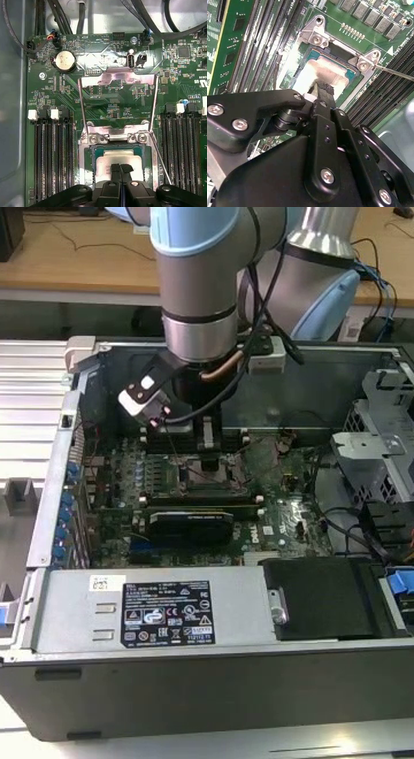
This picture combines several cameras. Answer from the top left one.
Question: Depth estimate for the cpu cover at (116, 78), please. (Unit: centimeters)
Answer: 18

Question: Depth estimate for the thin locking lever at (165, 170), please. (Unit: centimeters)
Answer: 17

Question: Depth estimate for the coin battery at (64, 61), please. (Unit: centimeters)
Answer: 18

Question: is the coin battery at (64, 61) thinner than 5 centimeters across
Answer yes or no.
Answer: yes

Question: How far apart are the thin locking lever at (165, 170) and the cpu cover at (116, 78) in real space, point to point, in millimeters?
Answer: 101

